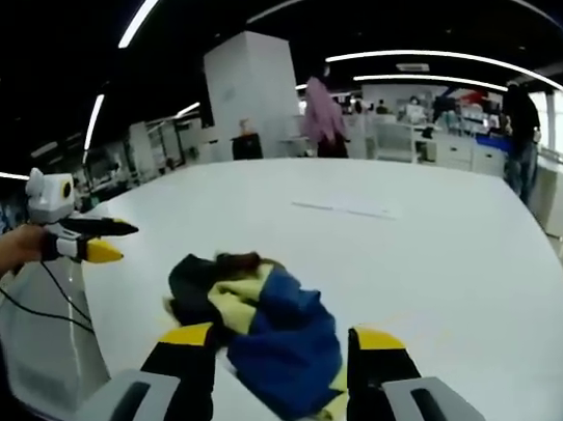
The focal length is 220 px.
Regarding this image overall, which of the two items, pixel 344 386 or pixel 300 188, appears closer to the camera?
pixel 344 386

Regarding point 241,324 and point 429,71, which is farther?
point 429,71

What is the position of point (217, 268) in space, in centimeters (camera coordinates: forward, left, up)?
(28.8, 8.8, -7.9)

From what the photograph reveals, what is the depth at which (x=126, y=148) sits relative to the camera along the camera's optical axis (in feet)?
13.851

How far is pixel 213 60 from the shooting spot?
9.183 feet

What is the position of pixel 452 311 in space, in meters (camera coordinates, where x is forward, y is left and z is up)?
(0.198, -0.222, -0.124)

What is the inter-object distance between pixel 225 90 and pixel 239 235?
316.3 centimetres

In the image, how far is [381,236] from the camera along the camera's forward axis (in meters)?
0.393

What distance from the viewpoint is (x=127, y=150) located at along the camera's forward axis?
4.244m

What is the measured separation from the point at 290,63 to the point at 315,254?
380.6 centimetres

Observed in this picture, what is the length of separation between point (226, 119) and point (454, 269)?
3.393 metres

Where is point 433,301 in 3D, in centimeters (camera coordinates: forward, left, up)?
(22.5, -20.5, -11.6)

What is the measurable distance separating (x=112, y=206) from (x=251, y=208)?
3.566ft

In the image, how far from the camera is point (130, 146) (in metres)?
4.291

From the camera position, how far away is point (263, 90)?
108.69 inches

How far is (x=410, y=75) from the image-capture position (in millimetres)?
4429

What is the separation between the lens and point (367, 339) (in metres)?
0.078

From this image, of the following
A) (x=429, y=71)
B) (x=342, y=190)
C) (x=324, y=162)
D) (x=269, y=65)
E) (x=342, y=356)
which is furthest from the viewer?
(x=429, y=71)

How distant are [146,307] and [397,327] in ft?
1.227

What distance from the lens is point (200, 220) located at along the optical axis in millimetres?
611

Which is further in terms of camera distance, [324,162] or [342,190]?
[324,162]

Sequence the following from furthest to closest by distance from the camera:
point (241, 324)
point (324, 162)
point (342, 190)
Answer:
point (324, 162), point (342, 190), point (241, 324)

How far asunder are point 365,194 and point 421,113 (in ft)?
18.915
